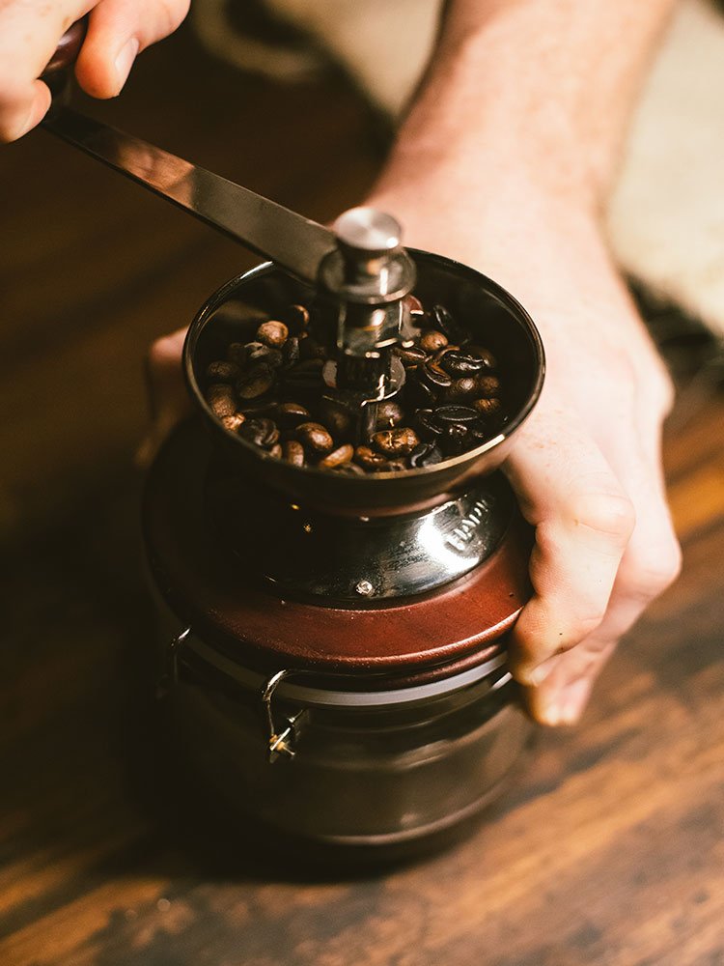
Across, is the grinder base bigger than 6 centimeters? True or false?
Answer:
True.
I'm curious how wide the manual coffee grinder @ column 322, row 555 is.
Answer:
9.9 centimeters.
the metal clasp @ column 289, row 723 how wide
Answer:
1.0 centimeters.
How far is the manual coffee grinder @ column 322, row 555 from where the picture was taken?
Answer:
39.9 centimeters.
